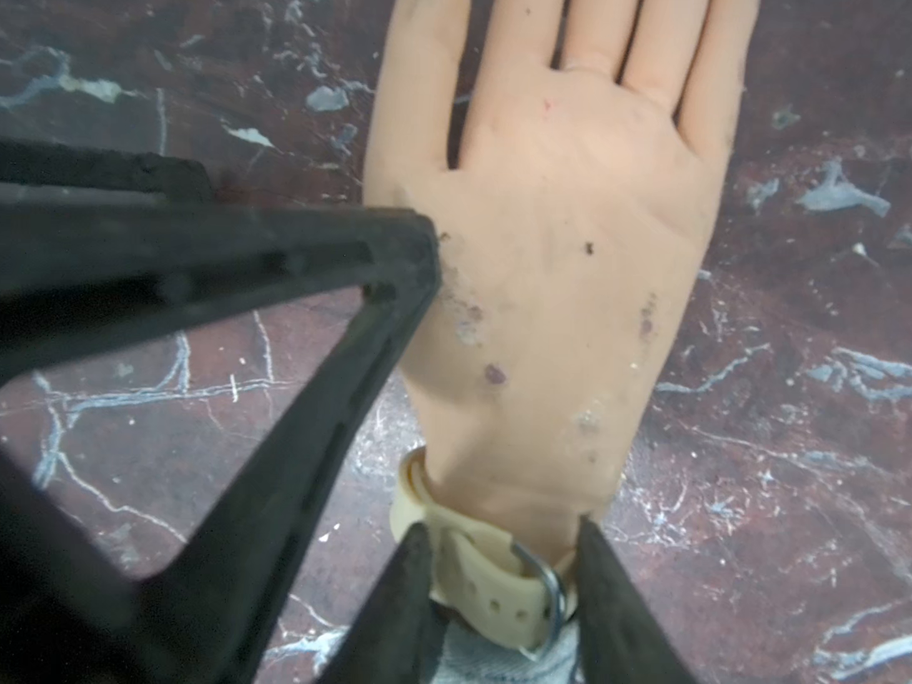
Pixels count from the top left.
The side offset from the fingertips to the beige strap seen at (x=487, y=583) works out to 3 mm left.
